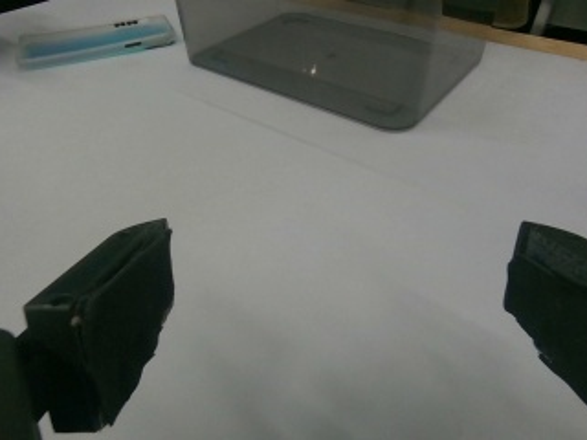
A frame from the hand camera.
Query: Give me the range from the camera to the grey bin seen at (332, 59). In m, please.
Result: 0.264
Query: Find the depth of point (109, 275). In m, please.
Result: 0.070
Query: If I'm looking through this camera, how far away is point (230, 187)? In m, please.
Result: 0.237
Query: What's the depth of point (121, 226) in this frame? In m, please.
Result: 0.218
